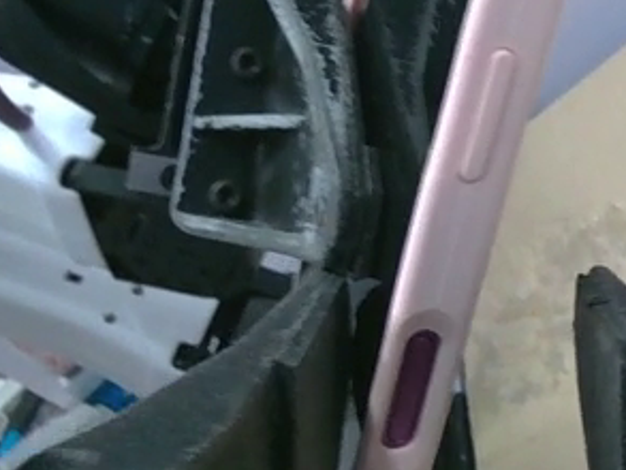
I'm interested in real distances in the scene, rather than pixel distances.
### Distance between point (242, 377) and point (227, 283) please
Around 0.253 m.

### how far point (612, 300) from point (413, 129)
Best guess: 0.049 m.

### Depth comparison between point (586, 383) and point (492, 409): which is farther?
The more distant is point (492, 409).

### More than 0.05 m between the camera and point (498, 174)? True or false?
True.

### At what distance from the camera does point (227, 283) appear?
Estimated at 0.353 m.

